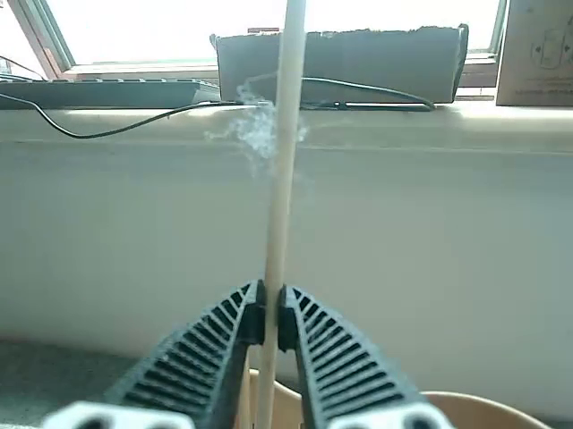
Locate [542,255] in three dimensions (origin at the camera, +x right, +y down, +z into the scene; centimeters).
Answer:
(19.8, 3.3, 32.8)

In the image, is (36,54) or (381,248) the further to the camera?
(36,54)

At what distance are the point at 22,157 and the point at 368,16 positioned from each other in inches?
19.34

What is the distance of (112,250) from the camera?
0.42 metres

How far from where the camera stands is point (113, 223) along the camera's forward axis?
41.2cm

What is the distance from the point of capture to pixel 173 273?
1.366 feet

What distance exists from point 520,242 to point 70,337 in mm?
482

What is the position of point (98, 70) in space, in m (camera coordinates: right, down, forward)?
(-0.359, -0.261, 0.729)

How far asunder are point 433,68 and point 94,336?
0.45 meters

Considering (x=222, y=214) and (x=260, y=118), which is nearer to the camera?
(x=260, y=118)

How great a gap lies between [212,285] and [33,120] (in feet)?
0.70

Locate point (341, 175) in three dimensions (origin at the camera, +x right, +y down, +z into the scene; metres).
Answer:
(0.038, -0.033, 0.344)

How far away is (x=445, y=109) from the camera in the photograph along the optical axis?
0.29 metres

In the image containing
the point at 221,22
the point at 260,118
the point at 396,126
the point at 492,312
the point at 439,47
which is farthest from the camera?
the point at 221,22

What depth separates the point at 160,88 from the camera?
0.33m

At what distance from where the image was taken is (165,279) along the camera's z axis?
421 millimetres

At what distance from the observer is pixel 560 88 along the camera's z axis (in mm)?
317

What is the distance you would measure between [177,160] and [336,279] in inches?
7.25

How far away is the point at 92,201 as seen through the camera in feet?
1.34

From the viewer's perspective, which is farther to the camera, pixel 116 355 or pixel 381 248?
pixel 116 355

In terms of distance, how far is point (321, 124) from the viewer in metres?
0.30

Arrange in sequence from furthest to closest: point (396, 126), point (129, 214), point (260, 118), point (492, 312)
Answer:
point (129, 214), point (492, 312), point (260, 118), point (396, 126)

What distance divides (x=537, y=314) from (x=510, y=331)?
0.088ft
